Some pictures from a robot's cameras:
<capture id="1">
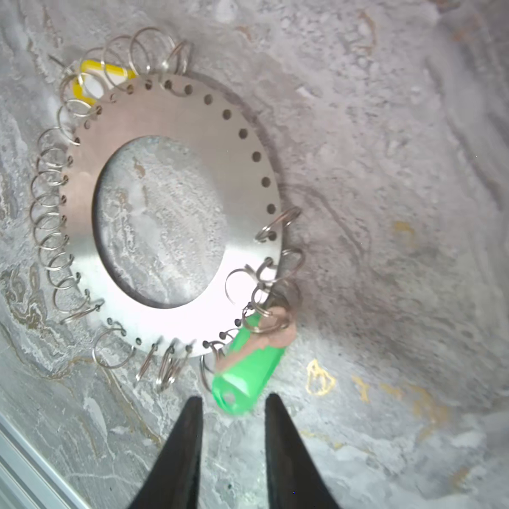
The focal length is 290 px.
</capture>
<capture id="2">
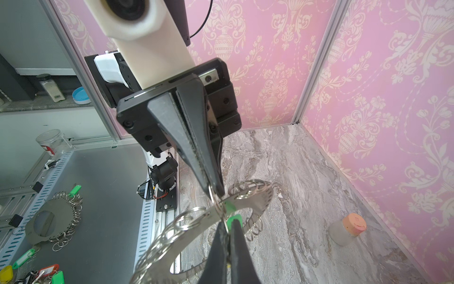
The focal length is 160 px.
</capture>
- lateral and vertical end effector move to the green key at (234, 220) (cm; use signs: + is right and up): 0.5, 0.7
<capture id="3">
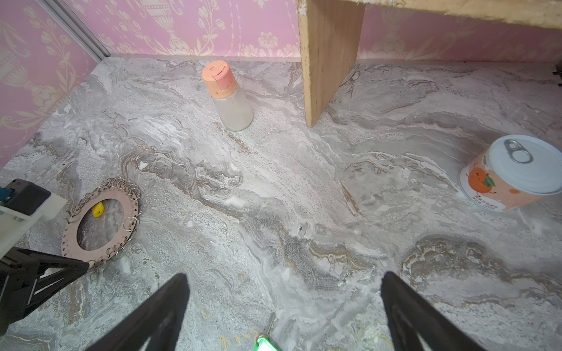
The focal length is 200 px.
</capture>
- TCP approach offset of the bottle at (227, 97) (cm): 29.5
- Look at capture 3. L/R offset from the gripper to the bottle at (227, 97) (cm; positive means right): -9.0
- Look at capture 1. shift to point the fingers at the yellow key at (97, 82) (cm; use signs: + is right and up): -7.4, 9.3
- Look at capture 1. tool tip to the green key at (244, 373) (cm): 3.3
